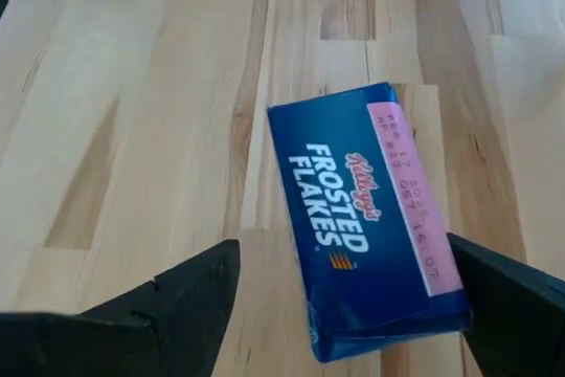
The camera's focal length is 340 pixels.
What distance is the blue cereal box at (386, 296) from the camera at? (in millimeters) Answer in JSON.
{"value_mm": 83}
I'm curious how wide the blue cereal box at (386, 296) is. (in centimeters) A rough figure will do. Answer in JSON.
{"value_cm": 4}
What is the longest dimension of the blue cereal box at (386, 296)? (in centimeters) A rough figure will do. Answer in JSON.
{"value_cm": 7}
